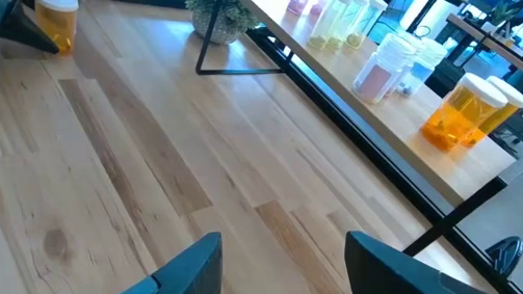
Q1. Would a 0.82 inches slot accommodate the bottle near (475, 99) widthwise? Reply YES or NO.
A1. NO

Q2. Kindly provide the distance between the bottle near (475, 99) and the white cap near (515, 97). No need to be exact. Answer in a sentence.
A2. The distance of the bottle near (475, 99) from the white cap near (515, 97) is about 2 inches.

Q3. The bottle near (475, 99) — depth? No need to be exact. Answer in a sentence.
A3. The distance between the lens and the bottle near (475, 99) is 13 inches.

